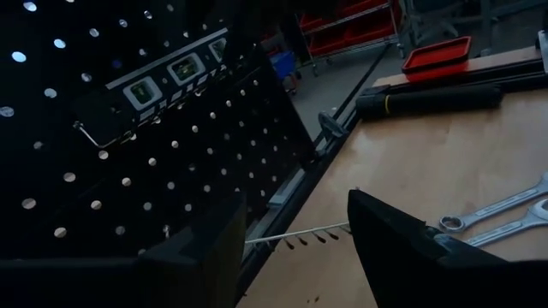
The end effector points straight at the wrenches after shifting 21 cm right and 9 cm down.
Depth aside, aligning with the bar needs a move of 13 cm left and 3 cm up.
The remaining forward travel before the fingers are even with the wrenches is 15 cm.
In the gripper's forward direction, the gap from the tips to the bar measures 18 cm.
